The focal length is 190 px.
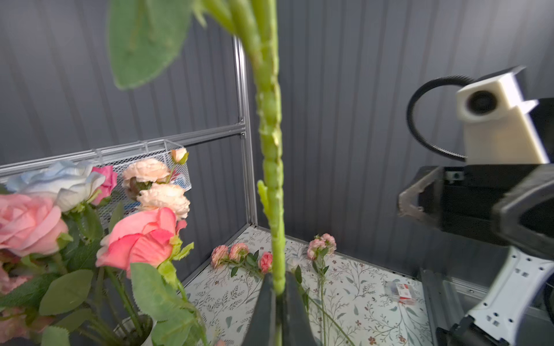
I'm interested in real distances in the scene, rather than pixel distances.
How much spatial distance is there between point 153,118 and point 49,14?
0.236m

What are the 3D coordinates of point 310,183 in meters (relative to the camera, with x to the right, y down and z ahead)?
(0.137, 0.040, 0.805)

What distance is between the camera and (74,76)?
39.1 centimetres

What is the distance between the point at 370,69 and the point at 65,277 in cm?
74.8

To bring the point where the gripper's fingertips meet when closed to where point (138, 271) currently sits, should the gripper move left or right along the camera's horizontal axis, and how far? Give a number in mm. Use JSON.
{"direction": "left", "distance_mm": 119}

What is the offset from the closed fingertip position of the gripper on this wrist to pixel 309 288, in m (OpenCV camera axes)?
(0.106, 0.305, 0.546)

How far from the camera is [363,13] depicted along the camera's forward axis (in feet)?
1.830

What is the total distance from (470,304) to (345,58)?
0.794 meters

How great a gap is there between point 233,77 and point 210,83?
5.06 inches

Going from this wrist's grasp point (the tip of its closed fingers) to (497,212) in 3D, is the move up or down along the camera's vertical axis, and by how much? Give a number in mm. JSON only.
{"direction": "up", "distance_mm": 27}

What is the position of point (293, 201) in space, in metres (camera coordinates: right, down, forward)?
(0.071, 0.117, 0.874)

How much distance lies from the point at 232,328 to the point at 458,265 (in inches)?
29.10

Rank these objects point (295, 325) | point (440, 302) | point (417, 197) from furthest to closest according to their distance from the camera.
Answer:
point (440, 302) → point (417, 197) → point (295, 325)

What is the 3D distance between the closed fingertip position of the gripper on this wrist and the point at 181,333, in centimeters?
15.7

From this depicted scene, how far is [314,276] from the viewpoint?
684mm

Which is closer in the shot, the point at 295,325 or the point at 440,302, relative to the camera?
the point at 295,325

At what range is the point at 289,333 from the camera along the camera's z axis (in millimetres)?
61

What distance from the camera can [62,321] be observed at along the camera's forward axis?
0.706ft

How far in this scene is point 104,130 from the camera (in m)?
0.445

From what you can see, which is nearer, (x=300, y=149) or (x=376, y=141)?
(x=376, y=141)

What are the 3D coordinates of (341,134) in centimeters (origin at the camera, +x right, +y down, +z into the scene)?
(22.6, -12.9, 68.7)

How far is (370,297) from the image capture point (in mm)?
603

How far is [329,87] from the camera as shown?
0.661 meters

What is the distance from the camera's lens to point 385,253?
74.4 cm

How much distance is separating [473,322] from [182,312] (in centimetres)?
54.7

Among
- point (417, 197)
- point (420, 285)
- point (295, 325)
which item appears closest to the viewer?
point (295, 325)

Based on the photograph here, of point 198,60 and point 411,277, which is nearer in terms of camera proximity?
point 198,60
